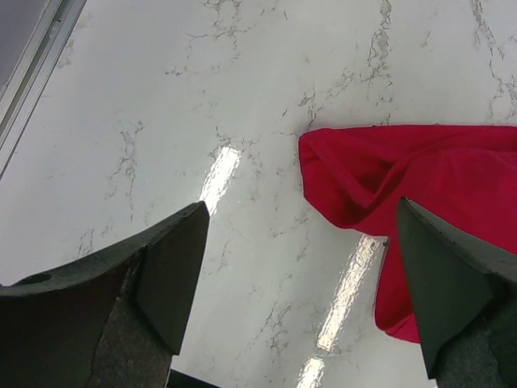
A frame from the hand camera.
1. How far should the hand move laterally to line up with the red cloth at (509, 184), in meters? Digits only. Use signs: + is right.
+0.170
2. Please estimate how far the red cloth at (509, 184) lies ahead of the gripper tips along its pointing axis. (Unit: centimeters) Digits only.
9.6
